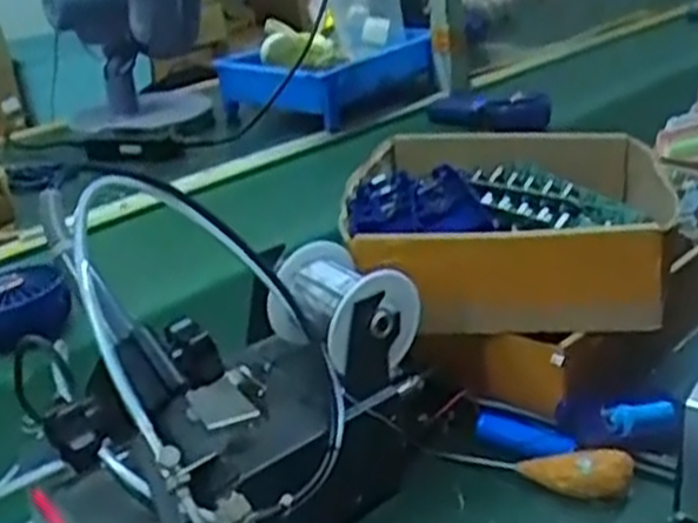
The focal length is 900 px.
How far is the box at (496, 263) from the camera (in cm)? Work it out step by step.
Edges: (339, 220), (678, 220)
Actual span across the view ~ 24.7 cm
Apparent span = 678 - 339 = 339 px
Distance = focal length * actual span / apparent span = 900 * 24.7 / 339 = 65.6 cm
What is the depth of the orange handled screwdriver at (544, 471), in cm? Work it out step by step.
Edges: (443, 458), (625, 452)
Actual span across the view ~ 11.0 cm
Apparent span = sqrt((625 - 443)**2 + (458 - 452)**2) = 182 px
Distance = focal length * actual span / apparent span = 900 * 11.0 / 182 = 54.4 cm
